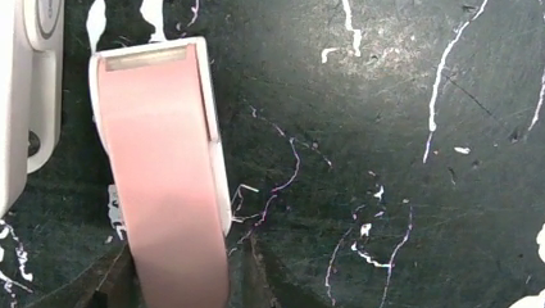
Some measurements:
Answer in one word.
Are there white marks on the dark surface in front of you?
Yes, several white marks.
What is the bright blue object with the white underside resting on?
Pink
How far is the surface at (x=39, y=94) from me, looking through this camera?
13.5 centimetres.
I need to know: is the surface at (x=478, y=179) nearer the camera than the surface at (x=276, y=1) is? (yes/no)
No.
what depth is the peach stapler @ (x=167, y=182) at
12.1 centimetres.
Which is more close to camera, the surface at (x=359, y=121) or the surface at (x=21, y=109)?
The surface at (x=21, y=109).
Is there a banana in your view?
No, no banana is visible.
